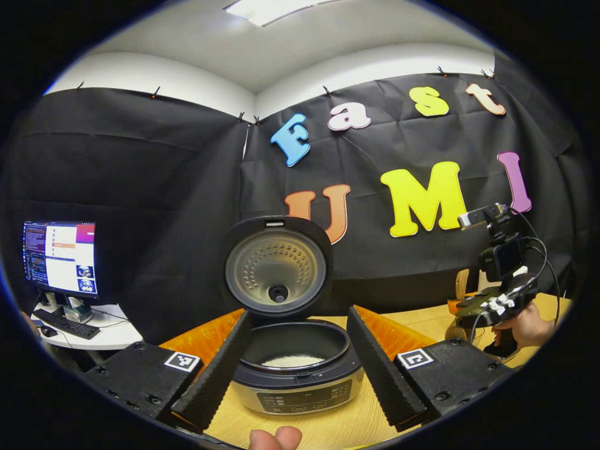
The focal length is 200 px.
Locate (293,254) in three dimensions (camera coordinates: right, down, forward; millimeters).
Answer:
(-12, 60, 357)

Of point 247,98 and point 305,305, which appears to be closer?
point 305,305

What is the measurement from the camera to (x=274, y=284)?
1.202 ft

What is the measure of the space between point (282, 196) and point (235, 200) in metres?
0.27

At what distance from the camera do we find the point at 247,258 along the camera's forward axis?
340mm

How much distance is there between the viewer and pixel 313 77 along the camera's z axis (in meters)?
1.33

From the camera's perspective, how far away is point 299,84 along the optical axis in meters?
1.41

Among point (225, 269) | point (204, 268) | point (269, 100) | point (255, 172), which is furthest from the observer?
point (269, 100)

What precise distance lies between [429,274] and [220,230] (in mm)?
951

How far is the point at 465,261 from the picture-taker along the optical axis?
0.52 metres

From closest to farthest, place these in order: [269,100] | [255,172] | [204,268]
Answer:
[204,268] < [255,172] < [269,100]

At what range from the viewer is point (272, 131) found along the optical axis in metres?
1.07

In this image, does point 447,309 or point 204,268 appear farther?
point 204,268

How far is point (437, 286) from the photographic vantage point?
57.6 centimetres

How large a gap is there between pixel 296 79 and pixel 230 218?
1.68 metres

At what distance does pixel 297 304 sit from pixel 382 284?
1.439 ft

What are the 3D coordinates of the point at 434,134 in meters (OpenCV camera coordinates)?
(0.549, -0.425, 0.596)

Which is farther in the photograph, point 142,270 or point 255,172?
point 255,172

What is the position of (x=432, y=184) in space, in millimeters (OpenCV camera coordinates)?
(490, -174, 606)

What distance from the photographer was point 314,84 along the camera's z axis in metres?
1.31

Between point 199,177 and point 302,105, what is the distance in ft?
2.48

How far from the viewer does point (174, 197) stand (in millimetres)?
778

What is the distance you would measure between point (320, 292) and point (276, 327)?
12.3 centimetres
